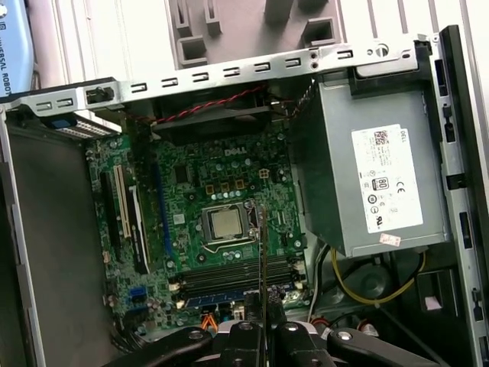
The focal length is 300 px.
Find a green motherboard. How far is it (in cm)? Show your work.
Position in the image: (177, 208)
Opposite edges: (100, 231), (297, 204)
Apparent span = √((297 − 100)² + (231 − 204)²) = 199 px
Real span ≈ 24.2 cm
Distance from the camera = focal length × real span ÷ apparent span = 300 × 24.2 ÷ 199 = 36.5 cm
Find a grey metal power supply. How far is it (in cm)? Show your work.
Position in the image: (370, 187)
Opposite edges: (357, 99), (382, 251)
Apparent span = √((382 − 357)² + (251 − 99)²) = 154 px
Real span ≈ 11.6 cm
Distance from the camera = focal length × real span ÷ apparent span = 300 × 11.6 ÷ 154 = 22.6 cm
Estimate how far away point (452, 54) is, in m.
0.213
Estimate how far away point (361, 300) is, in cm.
32.8
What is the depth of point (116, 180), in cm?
35.3
